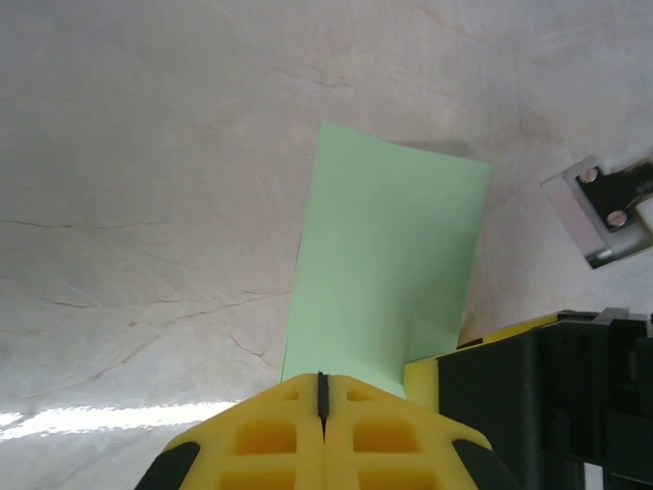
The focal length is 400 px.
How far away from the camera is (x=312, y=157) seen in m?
0.16

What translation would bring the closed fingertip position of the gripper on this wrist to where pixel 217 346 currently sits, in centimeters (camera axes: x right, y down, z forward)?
(-3.8, 0.1, 5.3)

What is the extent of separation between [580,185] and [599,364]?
0.07 metres

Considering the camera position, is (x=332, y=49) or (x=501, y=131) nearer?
(x=332, y=49)

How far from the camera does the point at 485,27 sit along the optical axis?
20.1cm

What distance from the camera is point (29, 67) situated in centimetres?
10.4

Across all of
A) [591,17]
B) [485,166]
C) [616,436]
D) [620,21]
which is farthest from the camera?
[620,21]

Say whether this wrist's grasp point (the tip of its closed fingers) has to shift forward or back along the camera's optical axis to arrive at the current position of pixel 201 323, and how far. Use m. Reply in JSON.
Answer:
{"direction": "forward", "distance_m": 0.048}

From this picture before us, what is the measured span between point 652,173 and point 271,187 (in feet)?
0.45

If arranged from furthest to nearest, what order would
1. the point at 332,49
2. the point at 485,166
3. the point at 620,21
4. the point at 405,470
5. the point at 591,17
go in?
1. the point at 620,21
2. the point at 591,17
3. the point at 485,166
4. the point at 332,49
5. the point at 405,470

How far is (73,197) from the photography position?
114 mm

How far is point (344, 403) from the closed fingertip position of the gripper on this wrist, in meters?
0.02

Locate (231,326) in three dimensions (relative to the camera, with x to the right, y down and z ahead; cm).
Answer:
(-3.3, 2.9, 14.7)

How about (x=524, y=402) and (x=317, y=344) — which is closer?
(x=524, y=402)

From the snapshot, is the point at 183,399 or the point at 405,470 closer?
the point at 405,470

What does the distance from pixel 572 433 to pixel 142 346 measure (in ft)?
0.47

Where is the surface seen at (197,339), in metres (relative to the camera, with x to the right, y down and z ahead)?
(-0.043, 0.033, 0.141)

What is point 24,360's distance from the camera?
0.371ft

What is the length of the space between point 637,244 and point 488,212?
0.09 meters

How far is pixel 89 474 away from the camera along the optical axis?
0.417 feet

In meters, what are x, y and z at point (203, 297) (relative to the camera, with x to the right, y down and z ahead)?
(-0.041, 0.018, 0.140)

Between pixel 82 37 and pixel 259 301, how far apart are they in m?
0.10

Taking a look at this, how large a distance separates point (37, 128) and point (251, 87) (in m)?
0.07

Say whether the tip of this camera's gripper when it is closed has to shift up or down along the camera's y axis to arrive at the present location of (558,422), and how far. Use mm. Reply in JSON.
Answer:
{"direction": "down", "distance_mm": 23}

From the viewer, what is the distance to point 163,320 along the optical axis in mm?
133

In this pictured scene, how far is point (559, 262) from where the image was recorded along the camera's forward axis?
0.920 feet

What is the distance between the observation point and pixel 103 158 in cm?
11.7
